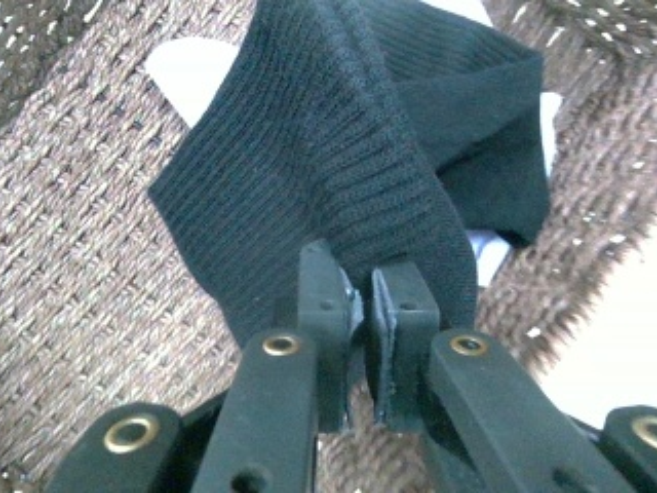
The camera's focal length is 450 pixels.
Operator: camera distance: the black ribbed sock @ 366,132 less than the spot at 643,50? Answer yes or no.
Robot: yes
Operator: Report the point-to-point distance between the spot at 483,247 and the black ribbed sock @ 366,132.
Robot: 0.126 metres
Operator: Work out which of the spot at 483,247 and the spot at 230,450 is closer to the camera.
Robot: The spot at 230,450 sits closer.
